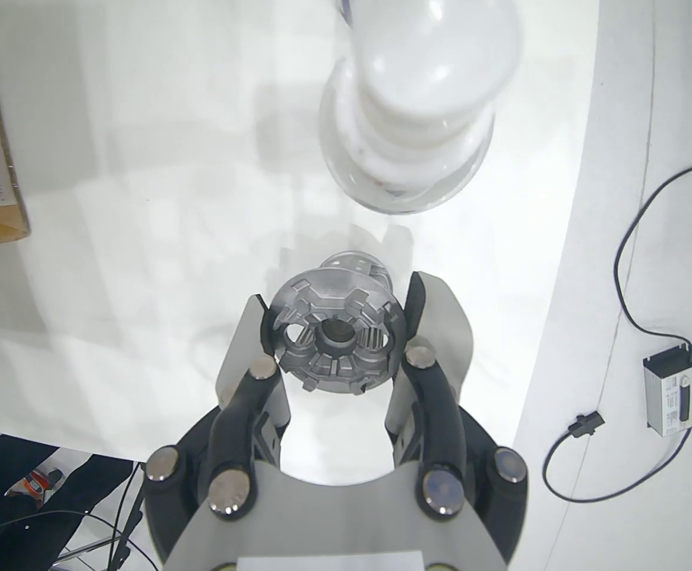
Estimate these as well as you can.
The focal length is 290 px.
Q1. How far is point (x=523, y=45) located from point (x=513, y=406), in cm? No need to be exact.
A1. about 22 centimetres

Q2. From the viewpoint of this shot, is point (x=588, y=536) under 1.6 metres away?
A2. yes

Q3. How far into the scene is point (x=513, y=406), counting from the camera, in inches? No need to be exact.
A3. about 8 inches

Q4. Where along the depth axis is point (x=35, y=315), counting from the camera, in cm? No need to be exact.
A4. about 22 centimetres

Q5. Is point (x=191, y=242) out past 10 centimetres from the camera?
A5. yes

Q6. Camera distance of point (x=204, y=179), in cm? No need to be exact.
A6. about 17 centimetres

